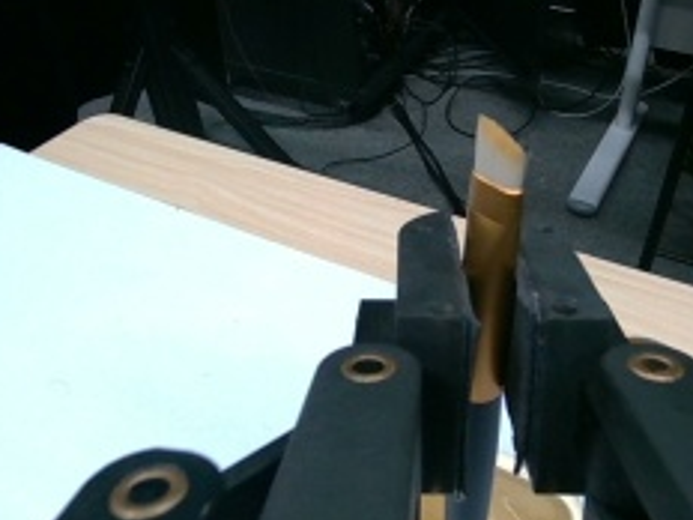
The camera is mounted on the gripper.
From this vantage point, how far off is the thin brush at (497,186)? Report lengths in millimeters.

85

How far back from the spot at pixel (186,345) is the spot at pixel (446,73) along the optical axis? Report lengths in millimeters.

1551

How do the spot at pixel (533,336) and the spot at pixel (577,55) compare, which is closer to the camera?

spot at pixel (533,336)

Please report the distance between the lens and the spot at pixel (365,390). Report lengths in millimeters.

68

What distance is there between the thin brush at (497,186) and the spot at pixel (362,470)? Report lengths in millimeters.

44

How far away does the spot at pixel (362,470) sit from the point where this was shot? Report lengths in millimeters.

57

